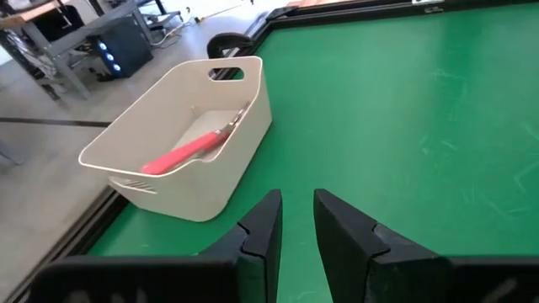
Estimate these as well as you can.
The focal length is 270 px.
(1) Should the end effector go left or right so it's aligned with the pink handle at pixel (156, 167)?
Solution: left
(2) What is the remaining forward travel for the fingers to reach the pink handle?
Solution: roughly 112mm
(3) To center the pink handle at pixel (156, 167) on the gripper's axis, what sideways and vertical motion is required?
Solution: left 107mm / down 32mm
